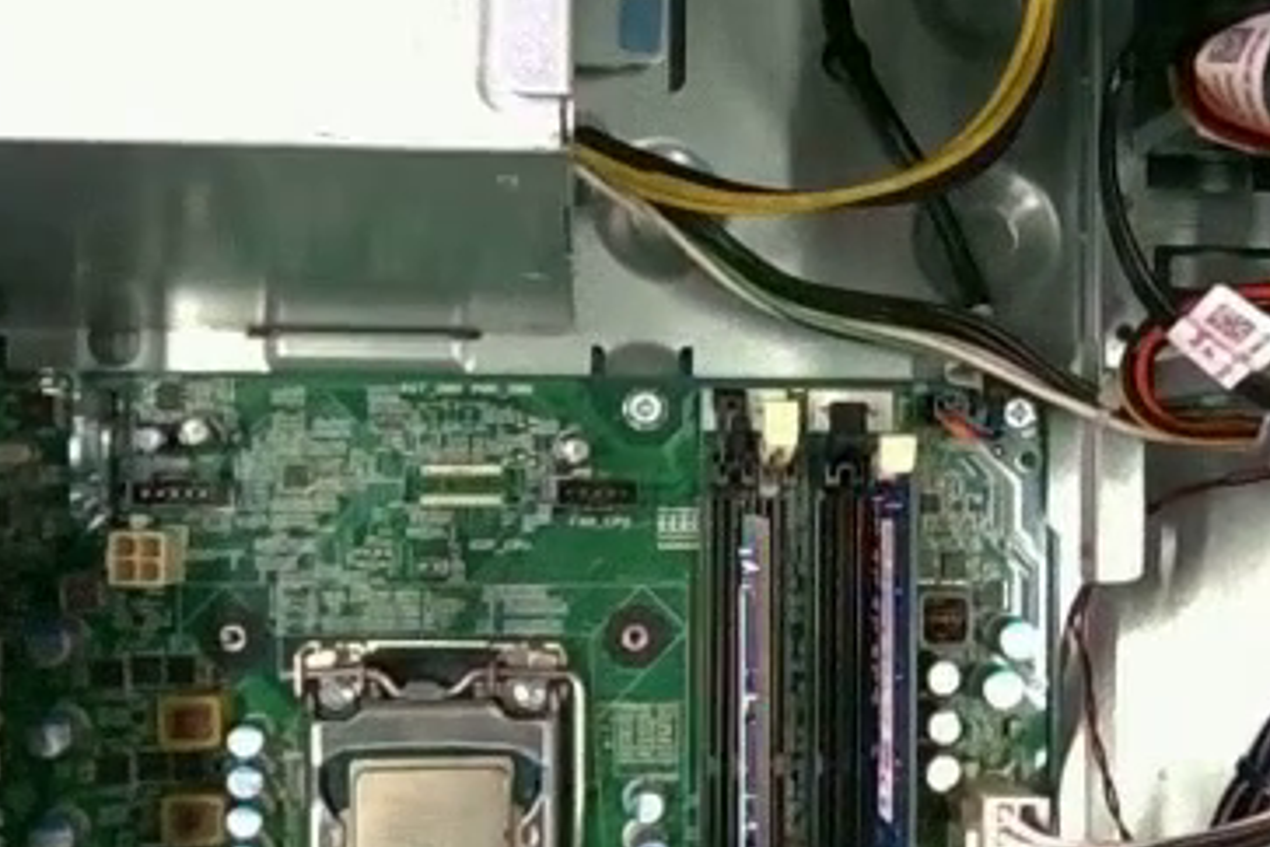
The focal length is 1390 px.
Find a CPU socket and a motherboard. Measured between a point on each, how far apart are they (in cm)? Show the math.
CPU socket: pixel (449, 743), depth ≈ 25.6 cm
Motherboard: pixel (292, 778), depth ≈ 25.7 cm
Gap across the image ≈ 3.0 cm
Depth gap = 25.7 - 25.6 = 0.1 cm
Straight-line distance = √(gap across the image² + depth gap²) = √(3.0² + 0.1²) = 3.0 cm
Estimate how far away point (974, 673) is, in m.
0.26
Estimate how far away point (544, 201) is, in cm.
14.4
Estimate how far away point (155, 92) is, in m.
0.12
